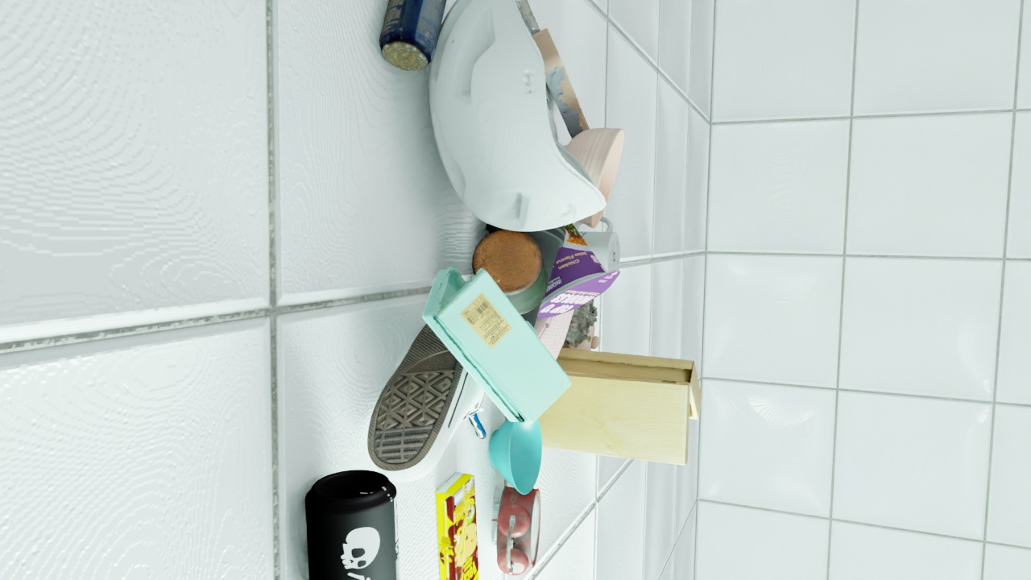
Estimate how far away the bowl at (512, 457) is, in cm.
104.4
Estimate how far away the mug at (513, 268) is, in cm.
87.7
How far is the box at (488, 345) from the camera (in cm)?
75.5
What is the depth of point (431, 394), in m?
0.761
